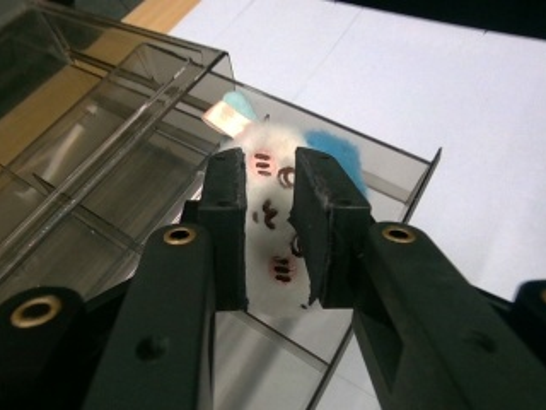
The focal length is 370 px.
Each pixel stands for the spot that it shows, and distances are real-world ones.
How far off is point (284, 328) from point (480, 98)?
8.07 inches

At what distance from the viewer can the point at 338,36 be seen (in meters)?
0.311

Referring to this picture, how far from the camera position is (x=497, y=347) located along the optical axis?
0.053 metres

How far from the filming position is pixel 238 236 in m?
0.079

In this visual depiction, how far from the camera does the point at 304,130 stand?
12.6 centimetres

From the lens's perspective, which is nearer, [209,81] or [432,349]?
[432,349]

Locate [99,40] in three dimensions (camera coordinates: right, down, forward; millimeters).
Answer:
(-88, -83, 180)

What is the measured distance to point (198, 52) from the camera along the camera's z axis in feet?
0.485

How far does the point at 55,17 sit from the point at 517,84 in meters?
0.293

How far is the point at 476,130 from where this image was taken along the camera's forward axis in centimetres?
24.6

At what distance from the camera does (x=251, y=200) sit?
10.6 cm

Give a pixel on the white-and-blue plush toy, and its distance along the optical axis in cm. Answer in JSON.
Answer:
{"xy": [272, 212], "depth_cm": 10.6}

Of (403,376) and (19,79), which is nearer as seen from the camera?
(403,376)

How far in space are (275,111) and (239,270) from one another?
0.223 feet

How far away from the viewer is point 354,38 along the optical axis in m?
0.307

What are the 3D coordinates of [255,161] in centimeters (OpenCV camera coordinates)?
(-0.6, -1.3, 10.9)

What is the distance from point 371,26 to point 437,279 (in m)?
0.301

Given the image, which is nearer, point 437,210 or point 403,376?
point 403,376
